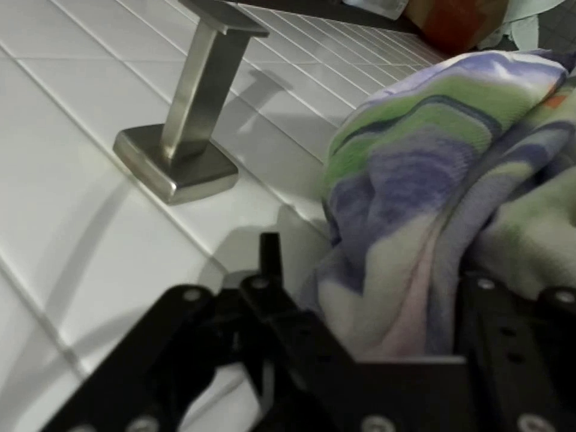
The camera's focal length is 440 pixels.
| depth reading for the surface at (249, 88) | 386 millimetres |
| the surface at (319, 103) or the surface at (536, 20) farther away | The surface at (536, 20) |
| the surface at (90, 165) distance from lens | 215 millimetres |
| which farther the surface at (341, 75) vs the surface at (248, 257) | The surface at (341, 75) |
| camera range to the surface at (245, 389) | 161 millimetres |
| the surface at (536, 20) to the surface at (245, 389) straight line | 1350 millimetres |
